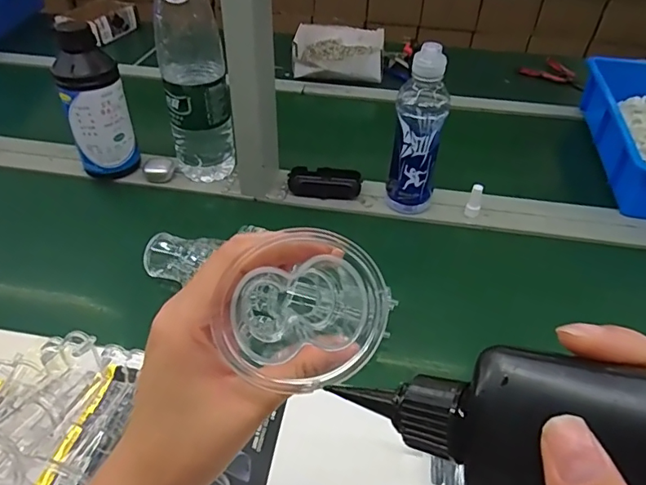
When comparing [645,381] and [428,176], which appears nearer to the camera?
[645,381]

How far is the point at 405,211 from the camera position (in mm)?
749

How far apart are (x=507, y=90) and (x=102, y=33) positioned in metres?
0.946

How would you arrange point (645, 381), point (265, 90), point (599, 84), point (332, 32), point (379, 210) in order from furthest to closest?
1. point (332, 32)
2. point (599, 84)
3. point (379, 210)
4. point (265, 90)
5. point (645, 381)

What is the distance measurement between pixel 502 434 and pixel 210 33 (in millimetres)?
674

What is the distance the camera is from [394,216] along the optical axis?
29.69 inches

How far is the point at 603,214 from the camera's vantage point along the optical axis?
77.2 centimetres

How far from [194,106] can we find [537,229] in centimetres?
52.6

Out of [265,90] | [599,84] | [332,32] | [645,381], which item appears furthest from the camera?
[332,32]

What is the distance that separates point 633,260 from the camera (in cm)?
71.5

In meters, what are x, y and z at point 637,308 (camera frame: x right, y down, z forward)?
(0.446, 0.093, 0.711)

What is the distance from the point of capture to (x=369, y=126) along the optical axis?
1.116 metres

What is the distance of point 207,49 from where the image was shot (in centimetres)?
70.3

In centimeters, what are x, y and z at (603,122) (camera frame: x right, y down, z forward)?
(48.0, -20.6, 85.6)

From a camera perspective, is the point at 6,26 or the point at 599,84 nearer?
the point at 599,84

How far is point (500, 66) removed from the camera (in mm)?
1172

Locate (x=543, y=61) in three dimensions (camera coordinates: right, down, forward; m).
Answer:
(0.520, -0.426, 1.181)

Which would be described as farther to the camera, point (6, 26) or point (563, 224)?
point (6, 26)

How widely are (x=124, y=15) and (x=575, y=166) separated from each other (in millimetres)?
1100

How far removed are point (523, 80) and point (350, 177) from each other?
1.913 ft

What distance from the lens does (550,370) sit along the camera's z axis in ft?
0.486

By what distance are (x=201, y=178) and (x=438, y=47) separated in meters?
0.403

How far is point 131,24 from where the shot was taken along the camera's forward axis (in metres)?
1.246
